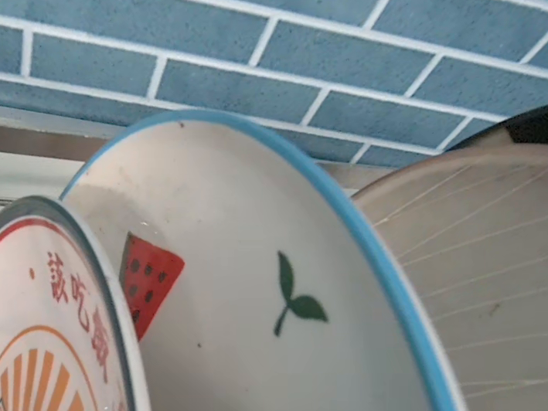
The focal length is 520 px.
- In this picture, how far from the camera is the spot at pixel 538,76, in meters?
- Roughly 0.468 metres
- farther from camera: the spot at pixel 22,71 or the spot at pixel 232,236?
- The spot at pixel 22,71
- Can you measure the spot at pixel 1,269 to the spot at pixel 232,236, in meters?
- Roughly 0.086 metres
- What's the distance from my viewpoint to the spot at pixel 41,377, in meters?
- Roughly 0.133 metres
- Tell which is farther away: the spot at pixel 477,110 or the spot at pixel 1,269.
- The spot at pixel 477,110
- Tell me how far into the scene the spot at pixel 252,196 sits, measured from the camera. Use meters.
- Roughly 0.117 metres
